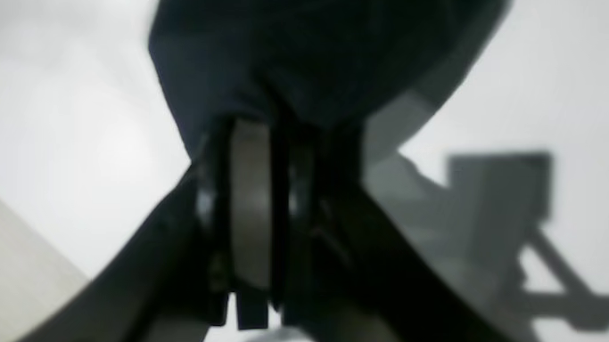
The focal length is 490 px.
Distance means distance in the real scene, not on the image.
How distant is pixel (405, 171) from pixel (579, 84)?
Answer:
Approx. 7.1 cm
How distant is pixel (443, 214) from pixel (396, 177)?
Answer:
Approx. 2.5 cm
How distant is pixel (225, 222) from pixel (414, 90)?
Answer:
Approx. 12.8 cm
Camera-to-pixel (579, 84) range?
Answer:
Approx. 19.3 cm
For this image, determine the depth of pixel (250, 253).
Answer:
Approx. 9.3 cm
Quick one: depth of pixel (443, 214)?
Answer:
Approx. 21.4 cm
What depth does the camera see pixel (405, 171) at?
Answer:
Approx. 21.1 cm
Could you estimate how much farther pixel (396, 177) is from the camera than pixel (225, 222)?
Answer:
Approx. 12.0 cm
